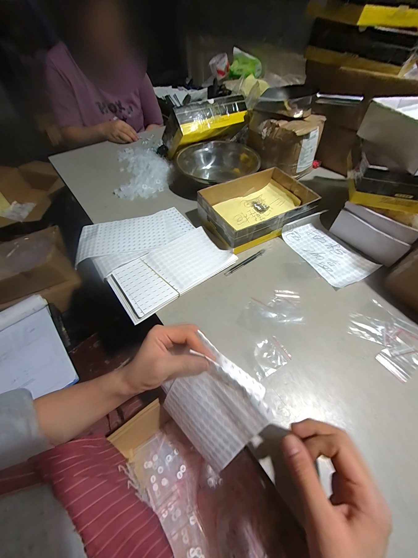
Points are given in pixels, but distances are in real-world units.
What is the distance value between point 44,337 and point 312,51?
1122 millimetres

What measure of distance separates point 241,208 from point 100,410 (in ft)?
1.686

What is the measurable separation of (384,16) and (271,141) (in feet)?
1.027

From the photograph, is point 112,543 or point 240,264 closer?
point 112,543

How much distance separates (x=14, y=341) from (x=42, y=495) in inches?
24.51

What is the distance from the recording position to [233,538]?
334mm

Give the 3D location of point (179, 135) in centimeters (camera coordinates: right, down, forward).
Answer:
(-8.6, -42.1, 61.3)

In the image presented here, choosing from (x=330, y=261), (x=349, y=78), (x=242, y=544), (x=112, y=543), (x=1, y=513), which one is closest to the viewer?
(x=1, y=513)

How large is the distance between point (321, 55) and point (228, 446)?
0.920m

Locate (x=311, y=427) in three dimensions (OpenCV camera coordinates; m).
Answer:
(0.115, 0.166, 0.233)

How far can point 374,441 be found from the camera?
0.292 m

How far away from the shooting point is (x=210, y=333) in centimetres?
37.4

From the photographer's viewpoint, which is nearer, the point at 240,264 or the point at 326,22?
the point at 240,264

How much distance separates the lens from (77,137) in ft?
3.194

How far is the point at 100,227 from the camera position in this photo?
52.3 centimetres

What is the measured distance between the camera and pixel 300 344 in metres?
0.362

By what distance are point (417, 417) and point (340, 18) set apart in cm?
81.7

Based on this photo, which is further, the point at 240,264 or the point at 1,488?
the point at 240,264

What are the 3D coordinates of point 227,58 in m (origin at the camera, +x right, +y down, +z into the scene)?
(0.083, -1.012, 0.958)

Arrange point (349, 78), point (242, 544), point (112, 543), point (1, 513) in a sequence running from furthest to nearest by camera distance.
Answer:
point (349, 78), point (242, 544), point (112, 543), point (1, 513)

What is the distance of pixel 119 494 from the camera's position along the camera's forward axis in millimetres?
236

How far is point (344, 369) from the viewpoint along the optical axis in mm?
342

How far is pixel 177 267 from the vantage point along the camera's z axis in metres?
0.439
